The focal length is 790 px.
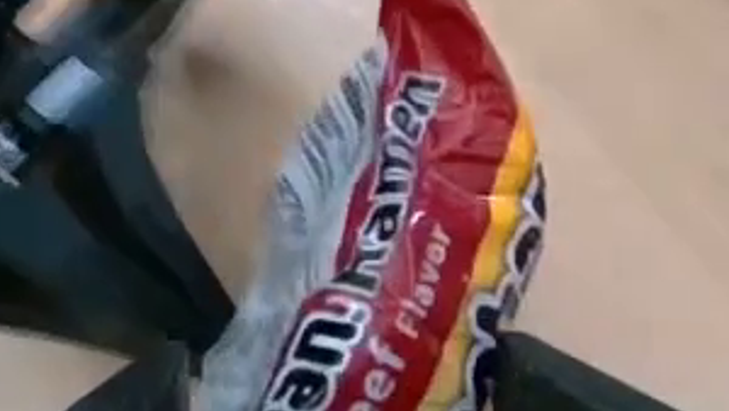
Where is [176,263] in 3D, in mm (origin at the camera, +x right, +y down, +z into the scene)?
(-46, 14, 188)

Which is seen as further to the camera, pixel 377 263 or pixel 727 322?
pixel 727 322

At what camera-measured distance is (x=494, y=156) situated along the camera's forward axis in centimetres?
12.0

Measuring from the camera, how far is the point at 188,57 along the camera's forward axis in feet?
0.808

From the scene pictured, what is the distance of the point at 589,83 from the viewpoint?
20.4 cm

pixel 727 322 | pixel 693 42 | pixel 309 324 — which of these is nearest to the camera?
pixel 309 324

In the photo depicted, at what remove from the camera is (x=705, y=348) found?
0.553 ft

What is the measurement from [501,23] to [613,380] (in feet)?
0.473

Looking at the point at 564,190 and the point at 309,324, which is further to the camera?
the point at 564,190

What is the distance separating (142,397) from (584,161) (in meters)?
0.139

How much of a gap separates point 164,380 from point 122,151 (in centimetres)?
10.9

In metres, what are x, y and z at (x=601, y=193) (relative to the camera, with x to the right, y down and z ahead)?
(0.053, -0.002, 0.190)

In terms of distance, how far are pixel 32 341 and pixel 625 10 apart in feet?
0.594

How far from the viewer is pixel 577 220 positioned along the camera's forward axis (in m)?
0.188

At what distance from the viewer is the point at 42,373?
0.680ft

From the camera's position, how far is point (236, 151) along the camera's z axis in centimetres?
22.4

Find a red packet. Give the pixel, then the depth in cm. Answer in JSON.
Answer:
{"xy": [365, 361], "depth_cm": 10.5}

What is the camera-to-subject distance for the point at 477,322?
0.110 meters
